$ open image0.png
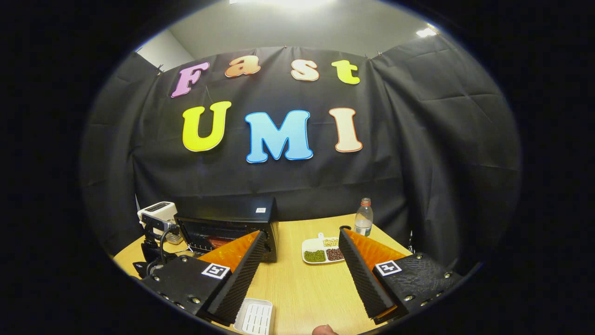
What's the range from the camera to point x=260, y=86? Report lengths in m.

Around 0.704 m

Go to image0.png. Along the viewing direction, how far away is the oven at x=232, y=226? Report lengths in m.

Around 0.335 m

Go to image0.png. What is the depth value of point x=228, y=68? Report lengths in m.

Around 0.672 m

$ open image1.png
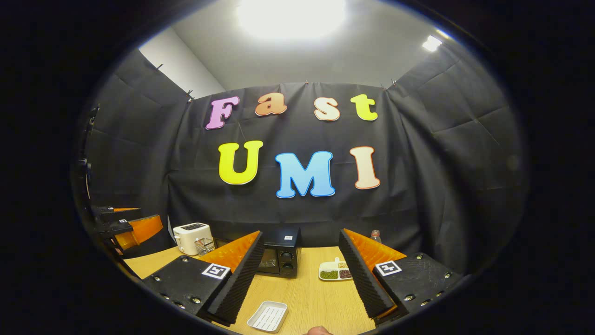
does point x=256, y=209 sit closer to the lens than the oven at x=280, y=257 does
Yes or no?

No

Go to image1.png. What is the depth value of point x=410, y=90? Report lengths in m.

Around 0.745 m

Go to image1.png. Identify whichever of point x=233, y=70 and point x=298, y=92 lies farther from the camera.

Point x=233, y=70

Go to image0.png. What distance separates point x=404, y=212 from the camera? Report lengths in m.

Around 0.743 m

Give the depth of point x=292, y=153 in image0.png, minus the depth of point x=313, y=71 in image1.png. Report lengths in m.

-1.173 m

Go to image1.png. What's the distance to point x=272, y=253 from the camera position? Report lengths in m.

Around 0.421 m

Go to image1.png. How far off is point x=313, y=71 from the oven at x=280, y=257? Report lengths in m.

Around 2.608 m

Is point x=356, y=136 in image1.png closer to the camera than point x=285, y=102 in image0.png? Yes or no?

No

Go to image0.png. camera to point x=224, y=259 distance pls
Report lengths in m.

Around 0.080 m

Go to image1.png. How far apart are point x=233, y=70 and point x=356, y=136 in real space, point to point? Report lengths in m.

Around 2.466 m

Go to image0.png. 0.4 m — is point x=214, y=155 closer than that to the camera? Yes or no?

No

